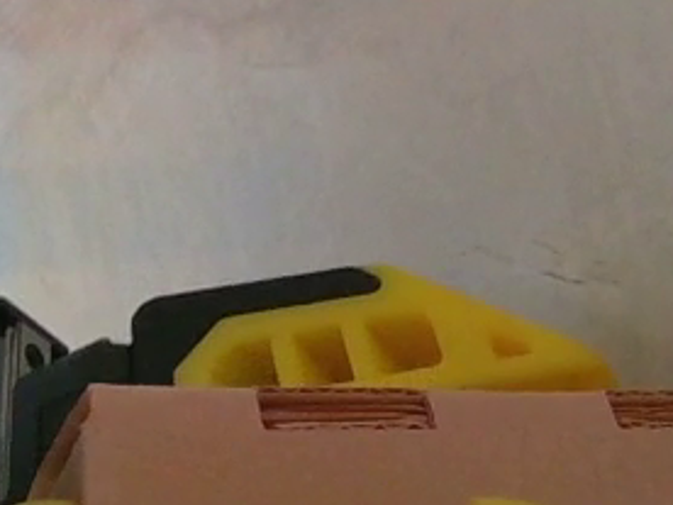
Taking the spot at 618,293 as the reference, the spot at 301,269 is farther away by 8.1 cm.
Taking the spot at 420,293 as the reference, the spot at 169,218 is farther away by 16.0 cm.
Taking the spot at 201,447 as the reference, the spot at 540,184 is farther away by 8.1 cm.
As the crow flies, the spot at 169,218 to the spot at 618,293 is 17.6 cm.
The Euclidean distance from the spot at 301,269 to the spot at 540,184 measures 8.4 cm.
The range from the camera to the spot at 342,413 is 10.2 cm.
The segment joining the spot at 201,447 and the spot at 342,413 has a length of 1.6 cm.
